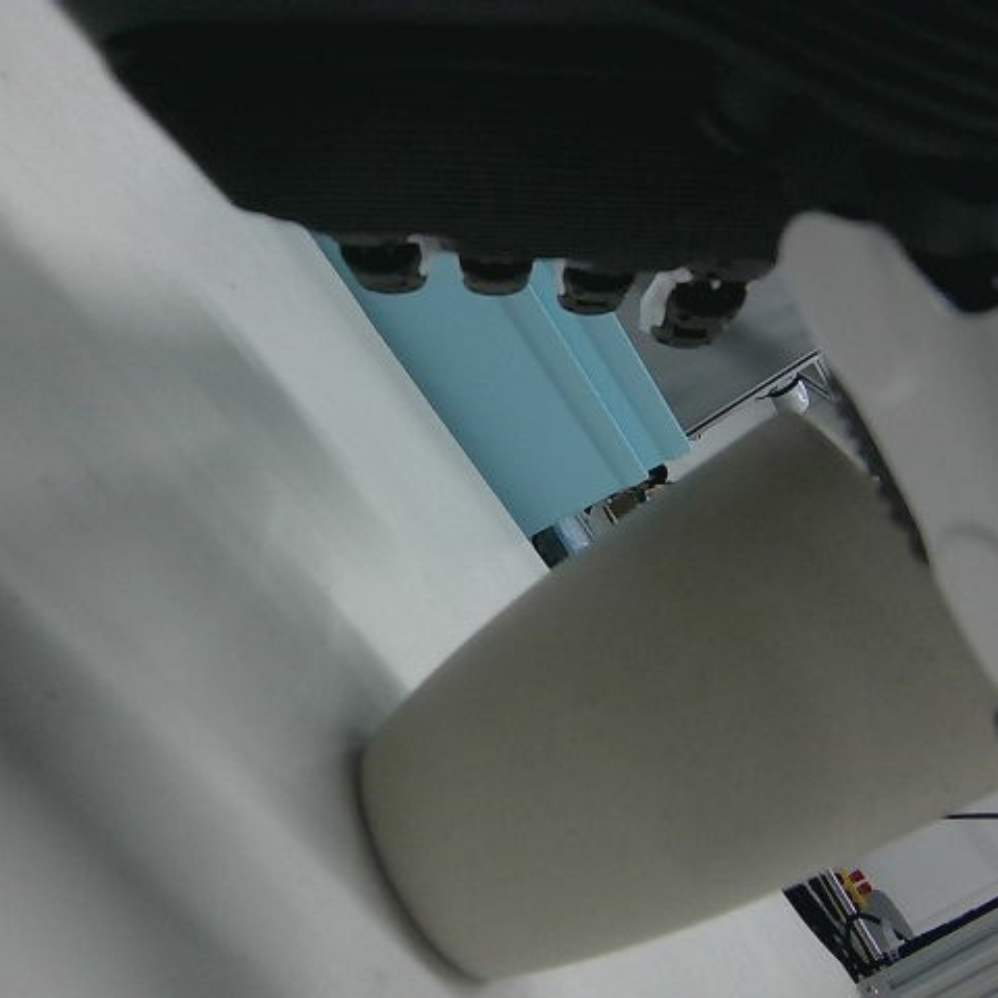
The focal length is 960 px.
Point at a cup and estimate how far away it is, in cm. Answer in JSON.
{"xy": [685, 728], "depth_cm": 14.9}
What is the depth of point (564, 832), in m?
0.16
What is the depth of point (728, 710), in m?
0.15
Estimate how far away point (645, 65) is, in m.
0.07
